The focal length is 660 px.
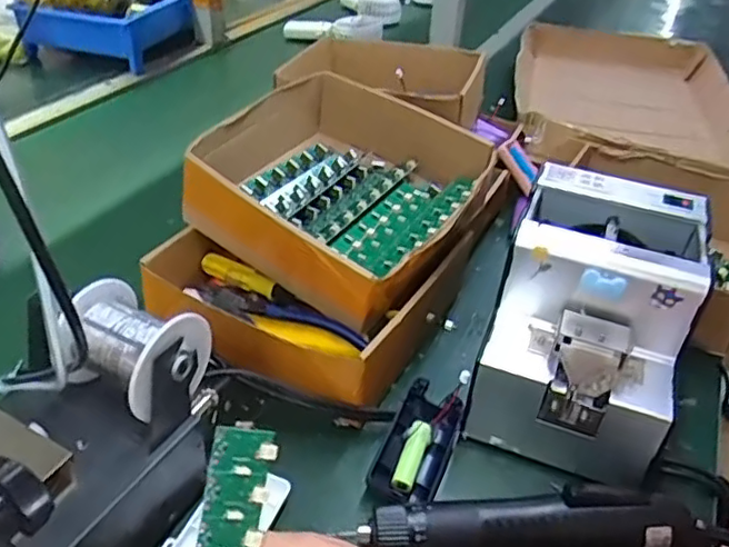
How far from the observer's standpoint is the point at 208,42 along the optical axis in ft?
3.77

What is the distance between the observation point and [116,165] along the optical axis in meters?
1.30

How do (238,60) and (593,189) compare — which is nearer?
(593,189)

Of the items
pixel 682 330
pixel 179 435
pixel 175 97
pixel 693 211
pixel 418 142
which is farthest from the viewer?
pixel 175 97

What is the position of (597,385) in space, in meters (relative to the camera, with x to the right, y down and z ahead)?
(0.148, 0.071, 0.421)

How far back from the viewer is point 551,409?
0.43m

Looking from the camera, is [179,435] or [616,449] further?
[616,449]

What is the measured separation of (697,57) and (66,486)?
1.21 metres

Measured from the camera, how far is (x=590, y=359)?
0.43 meters

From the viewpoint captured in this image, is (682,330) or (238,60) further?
(238,60)

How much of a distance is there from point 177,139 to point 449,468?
96.7cm

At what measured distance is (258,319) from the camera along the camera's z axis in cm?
51.0

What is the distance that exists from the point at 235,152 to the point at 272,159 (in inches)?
1.95

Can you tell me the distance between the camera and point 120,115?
47.87 inches

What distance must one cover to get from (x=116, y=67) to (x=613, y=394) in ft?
3.02

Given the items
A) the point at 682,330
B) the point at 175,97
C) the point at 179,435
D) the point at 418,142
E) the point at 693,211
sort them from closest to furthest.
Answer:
the point at 179,435 → the point at 682,330 → the point at 693,211 → the point at 418,142 → the point at 175,97

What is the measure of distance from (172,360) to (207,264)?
8.82 inches

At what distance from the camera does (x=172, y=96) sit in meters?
1.19

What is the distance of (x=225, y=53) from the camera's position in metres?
1.18

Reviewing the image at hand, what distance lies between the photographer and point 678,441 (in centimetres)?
50.2

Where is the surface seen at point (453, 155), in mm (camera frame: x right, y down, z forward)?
(88, -117, 652)

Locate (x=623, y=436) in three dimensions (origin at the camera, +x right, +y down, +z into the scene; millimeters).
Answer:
(166, 104, 426)

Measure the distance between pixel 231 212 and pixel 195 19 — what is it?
29.93 inches
